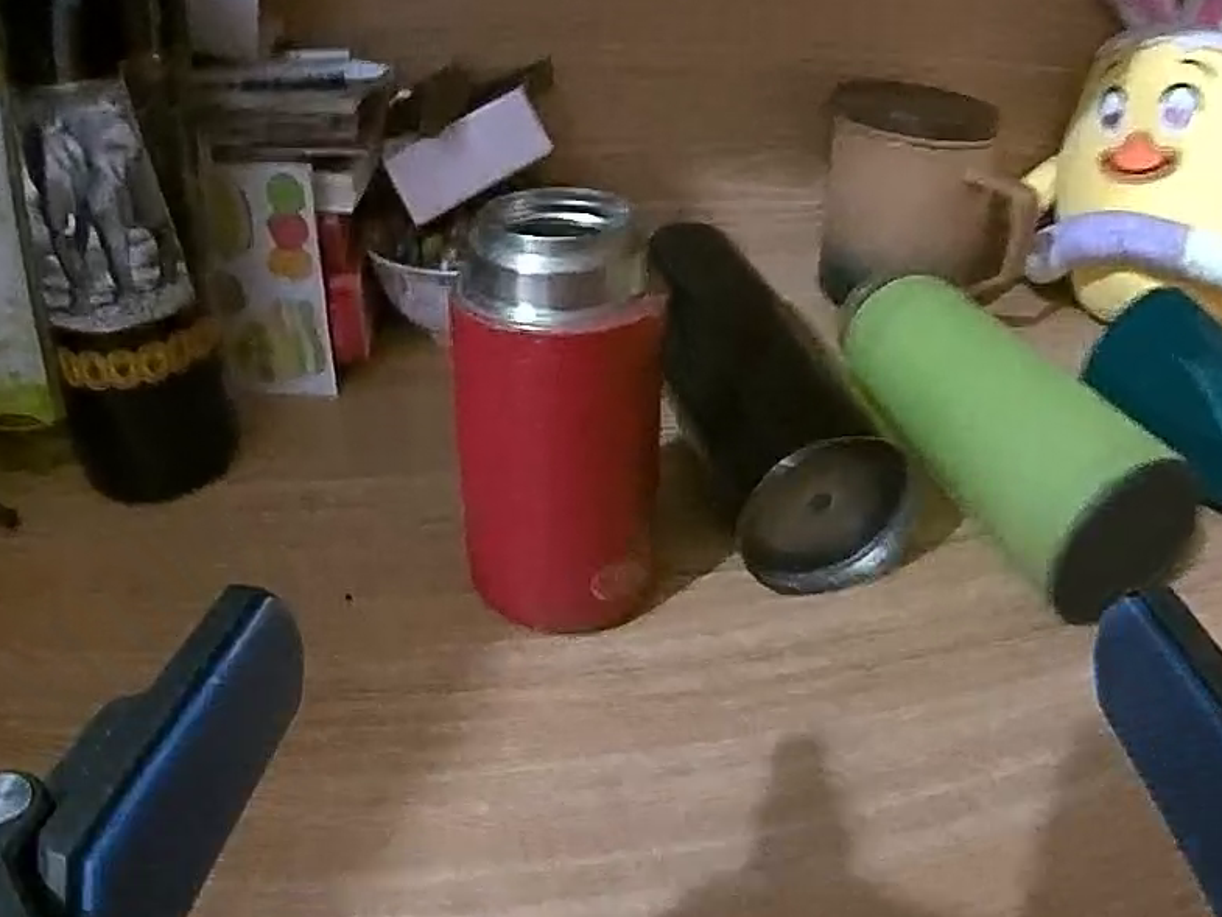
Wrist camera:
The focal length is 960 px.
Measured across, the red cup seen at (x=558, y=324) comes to 2.2 in.
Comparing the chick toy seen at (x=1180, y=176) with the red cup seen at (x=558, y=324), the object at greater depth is the chick toy.
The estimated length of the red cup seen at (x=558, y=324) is 5.2 in.
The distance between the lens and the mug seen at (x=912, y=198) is 18.2 in.
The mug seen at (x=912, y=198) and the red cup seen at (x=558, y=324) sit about 10.6 in from each other.
